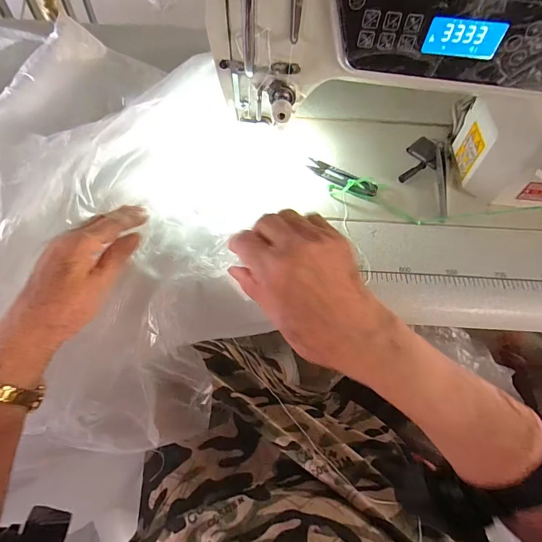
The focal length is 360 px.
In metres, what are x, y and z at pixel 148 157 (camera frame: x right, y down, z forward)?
(-0.135, -0.125, 0.390)

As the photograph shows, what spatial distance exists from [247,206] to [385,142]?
0.201 meters

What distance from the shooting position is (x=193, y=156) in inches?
16.42

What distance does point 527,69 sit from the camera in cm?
28.2

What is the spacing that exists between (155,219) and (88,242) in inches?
3.95

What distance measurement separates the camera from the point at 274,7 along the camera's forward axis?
0.891 feet

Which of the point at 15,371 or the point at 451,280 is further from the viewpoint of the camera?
the point at 451,280

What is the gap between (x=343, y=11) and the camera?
0.265 metres

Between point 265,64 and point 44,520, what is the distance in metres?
0.386

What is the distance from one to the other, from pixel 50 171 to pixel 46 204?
0.034m

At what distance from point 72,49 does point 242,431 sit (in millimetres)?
528

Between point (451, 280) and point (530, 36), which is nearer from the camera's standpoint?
point (530, 36)

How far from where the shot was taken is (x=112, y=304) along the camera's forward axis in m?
0.339

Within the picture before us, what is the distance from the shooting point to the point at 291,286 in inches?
8.86

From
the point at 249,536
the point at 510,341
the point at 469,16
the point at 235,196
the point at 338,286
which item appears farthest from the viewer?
the point at 510,341

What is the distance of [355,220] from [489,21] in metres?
0.199

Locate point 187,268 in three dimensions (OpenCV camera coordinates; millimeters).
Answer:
(-79, -2, 337)

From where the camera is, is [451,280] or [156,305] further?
[451,280]

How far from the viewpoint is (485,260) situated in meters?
0.375

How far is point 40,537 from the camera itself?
0.241 metres

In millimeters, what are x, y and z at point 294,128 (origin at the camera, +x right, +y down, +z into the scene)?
(30, -184, 459)

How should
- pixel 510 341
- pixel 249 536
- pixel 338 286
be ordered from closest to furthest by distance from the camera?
pixel 338 286 → pixel 249 536 → pixel 510 341

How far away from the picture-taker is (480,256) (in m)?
0.376
